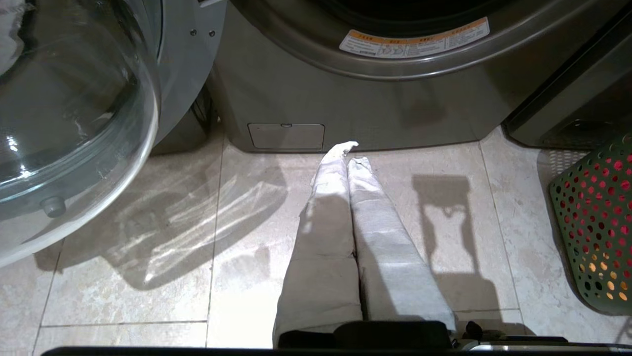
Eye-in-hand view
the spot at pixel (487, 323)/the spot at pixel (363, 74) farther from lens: spot at pixel (487, 323)
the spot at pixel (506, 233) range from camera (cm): 75
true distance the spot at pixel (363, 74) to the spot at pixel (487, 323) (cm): 57
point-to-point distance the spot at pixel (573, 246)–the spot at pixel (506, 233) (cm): 13
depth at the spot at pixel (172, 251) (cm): 70
